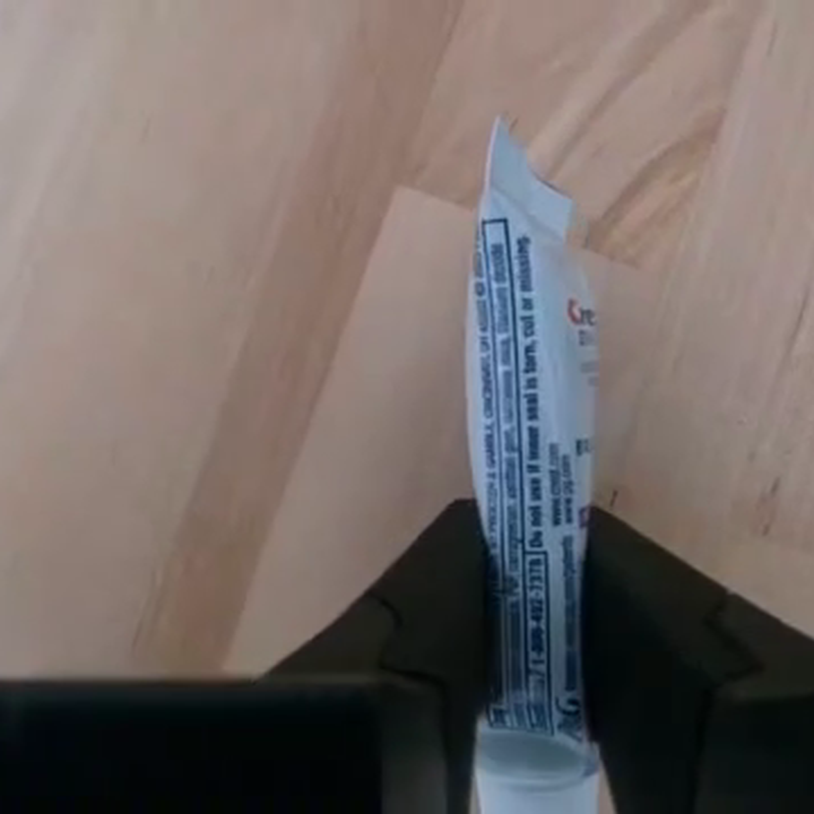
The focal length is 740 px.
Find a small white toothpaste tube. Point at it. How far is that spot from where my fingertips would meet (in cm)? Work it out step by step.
Where the fingertips would meet: pixel (528, 541), depth ≈ 11.0 cm
Small white toothpaste tube: pixel (532, 313), depth ≈ 9.3 cm
Forward = object depth − fingertip depth = 9.3 − 11.0 = -1.7 cm
Right of the fingertips ≈ -0.1 cm
Down from the fingertips ≈ -3.2 cm
Straight-line distance = √(forward² + right² + down²) = √((-1.7)² + (-0.1)² + (-3.2)²) = 3.6 cm
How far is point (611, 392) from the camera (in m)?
0.115
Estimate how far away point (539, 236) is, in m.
0.097
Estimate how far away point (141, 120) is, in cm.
11.6
